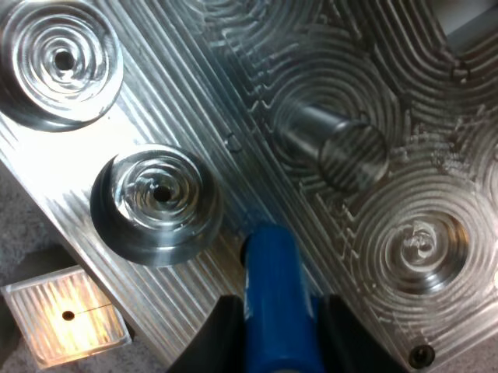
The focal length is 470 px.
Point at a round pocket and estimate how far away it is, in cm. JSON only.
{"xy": [156, 204], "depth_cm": 15.6}
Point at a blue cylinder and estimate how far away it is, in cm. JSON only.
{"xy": [274, 299], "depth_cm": 10.6}
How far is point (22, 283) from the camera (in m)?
0.18
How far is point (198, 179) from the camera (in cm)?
15.2
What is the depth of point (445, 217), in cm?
16.3
